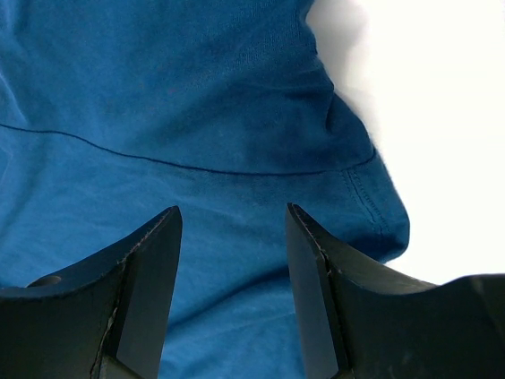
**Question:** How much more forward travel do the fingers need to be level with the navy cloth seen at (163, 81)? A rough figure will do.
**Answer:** 6cm forward.

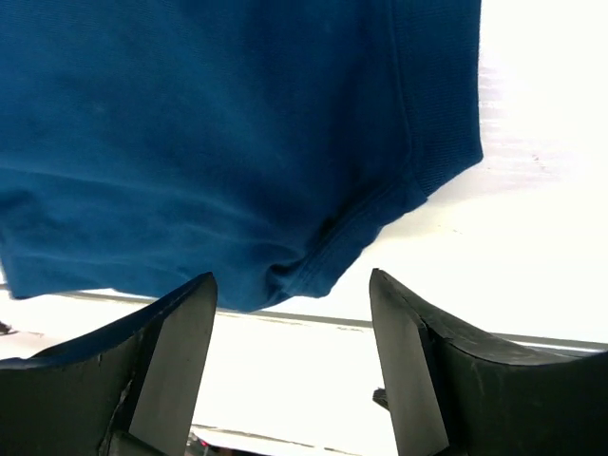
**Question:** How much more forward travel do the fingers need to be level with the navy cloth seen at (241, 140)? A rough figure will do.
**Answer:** 3cm forward.

